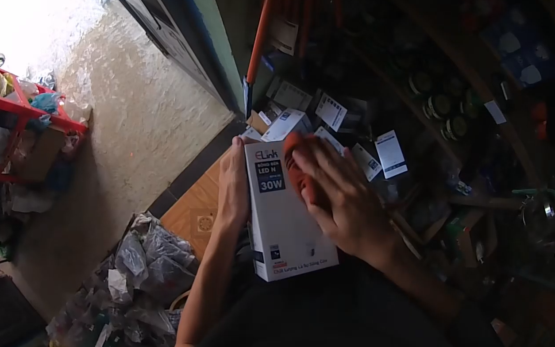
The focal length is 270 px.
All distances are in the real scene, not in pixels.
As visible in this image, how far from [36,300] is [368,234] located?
2257 mm

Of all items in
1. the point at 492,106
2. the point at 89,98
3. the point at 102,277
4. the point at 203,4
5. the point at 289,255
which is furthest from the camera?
the point at 89,98

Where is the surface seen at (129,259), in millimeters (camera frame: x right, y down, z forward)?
(-692, 418, 1109)

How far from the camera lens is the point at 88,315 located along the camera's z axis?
101.9cm

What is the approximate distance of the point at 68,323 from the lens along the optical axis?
1.20 meters

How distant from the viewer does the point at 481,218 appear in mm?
946

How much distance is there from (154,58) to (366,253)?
1.59 metres

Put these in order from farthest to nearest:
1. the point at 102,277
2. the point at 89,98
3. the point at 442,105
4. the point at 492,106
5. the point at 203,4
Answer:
the point at 89,98
the point at 102,277
the point at 442,105
the point at 492,106
the point at 203,4

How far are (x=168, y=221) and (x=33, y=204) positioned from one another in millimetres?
964

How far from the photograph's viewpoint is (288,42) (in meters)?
0.55

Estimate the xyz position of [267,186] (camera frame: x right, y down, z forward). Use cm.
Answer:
(-1.3, 1.7, 35.2)

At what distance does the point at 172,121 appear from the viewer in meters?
1.42

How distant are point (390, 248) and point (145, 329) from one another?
1.39m

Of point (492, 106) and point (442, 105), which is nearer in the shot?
point (492, 106)

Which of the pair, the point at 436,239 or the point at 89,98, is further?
the point at 89,98

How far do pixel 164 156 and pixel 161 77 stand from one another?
1.563ft

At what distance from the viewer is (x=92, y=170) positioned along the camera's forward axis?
1.38m

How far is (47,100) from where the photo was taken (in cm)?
100.9

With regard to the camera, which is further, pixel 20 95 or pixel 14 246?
pixel 14 246

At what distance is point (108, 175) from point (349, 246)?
59.81 inches

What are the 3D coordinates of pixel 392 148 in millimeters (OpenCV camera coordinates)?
(462, -96, 1018)

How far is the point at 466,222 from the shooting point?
101.6 centimetres

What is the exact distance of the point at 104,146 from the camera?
1379 mm
